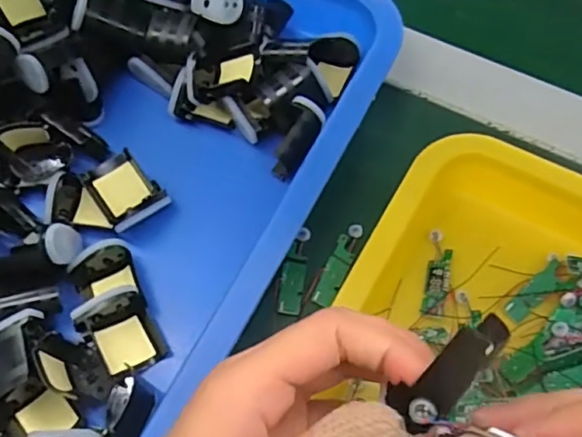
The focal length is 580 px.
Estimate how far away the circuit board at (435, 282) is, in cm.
32.2
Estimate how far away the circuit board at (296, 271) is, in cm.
33.5
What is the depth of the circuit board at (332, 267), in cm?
33.4
